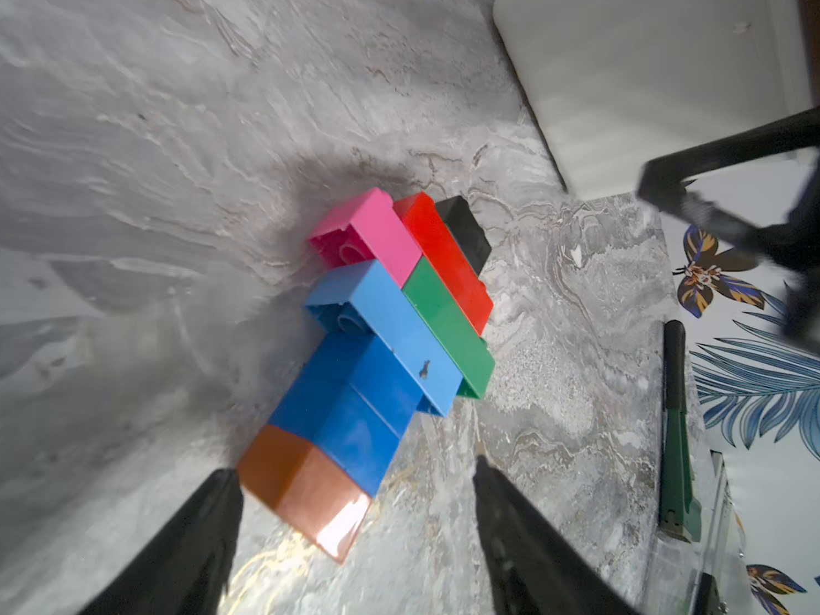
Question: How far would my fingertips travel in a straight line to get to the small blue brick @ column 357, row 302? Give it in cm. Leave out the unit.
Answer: 5.2

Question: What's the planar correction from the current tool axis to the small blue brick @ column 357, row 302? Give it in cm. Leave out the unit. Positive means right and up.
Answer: [-0.1, 2.7]

